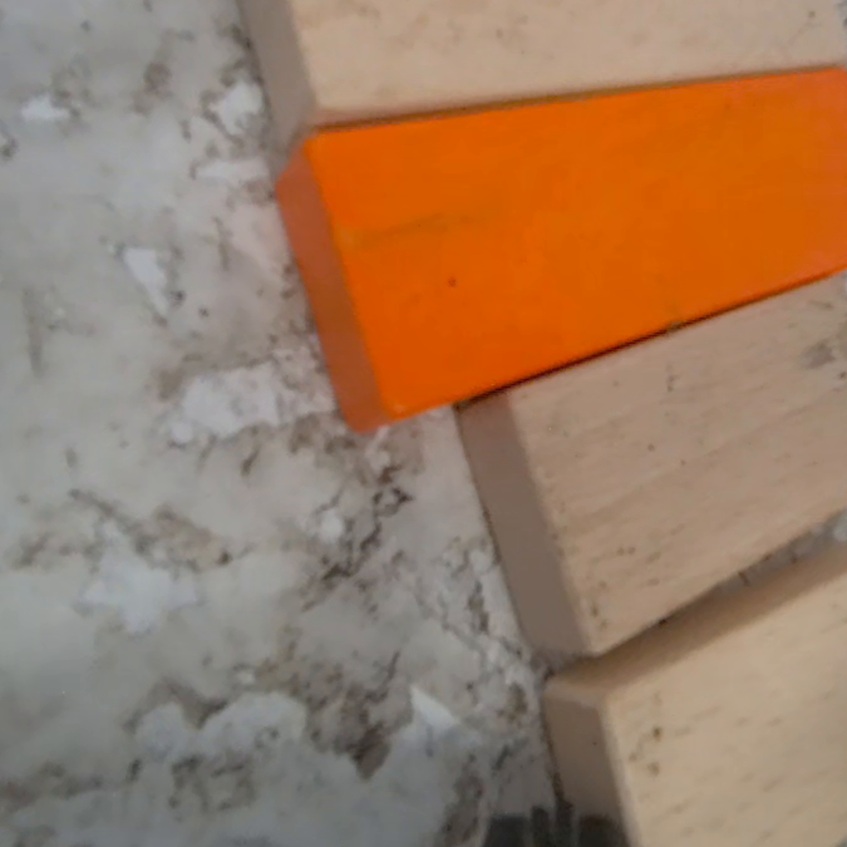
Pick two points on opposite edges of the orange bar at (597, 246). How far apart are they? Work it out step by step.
Real span ≈ 2.8 cm
Edges: (553, 102), (626, 342)
Span in the image = √((626 - 553)² + (342 - 102)²) = 251 px
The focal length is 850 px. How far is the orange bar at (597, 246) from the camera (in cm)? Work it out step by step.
Distance = focal length · real span / span in the image = 850 · 2.8 / 251 = 9.5 cm
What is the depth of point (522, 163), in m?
0.10
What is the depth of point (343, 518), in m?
0.09
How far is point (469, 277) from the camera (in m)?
0.09
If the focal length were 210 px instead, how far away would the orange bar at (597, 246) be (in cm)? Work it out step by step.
Distance = focal length · real span / span in the image = 210 · 2.8 / 251 = 2.3 cm
